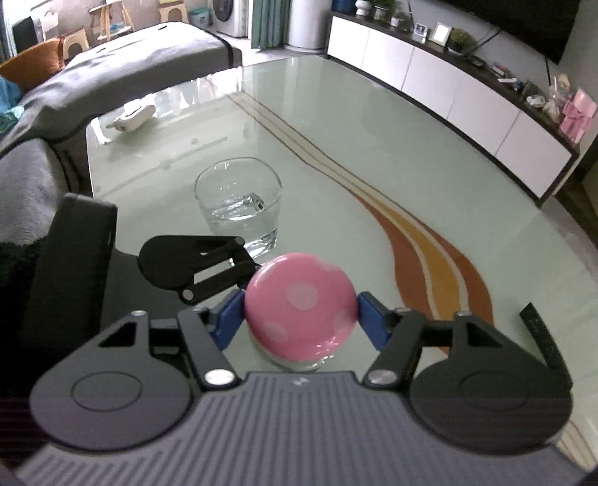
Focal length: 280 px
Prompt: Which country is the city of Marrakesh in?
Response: Morocco

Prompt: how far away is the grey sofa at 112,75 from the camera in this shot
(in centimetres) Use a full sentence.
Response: In this image, the depth of the grey sofa at 112,75 is roughly 87 centimeters.

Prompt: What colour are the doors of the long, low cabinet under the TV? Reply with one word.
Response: White

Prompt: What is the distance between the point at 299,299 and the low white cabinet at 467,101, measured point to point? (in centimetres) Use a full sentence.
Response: A string stretched from the point at 299,299 to the low white cabinet at 467,101 would measure 245 centimeters.

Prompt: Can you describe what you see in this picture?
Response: My gripper is holding a round pink object with pale spots over a glossy table with a clear glass on it, in a living room with a grey sofa and a long white cabinet.

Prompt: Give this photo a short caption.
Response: A gripper holds a spotted round object in a living room.

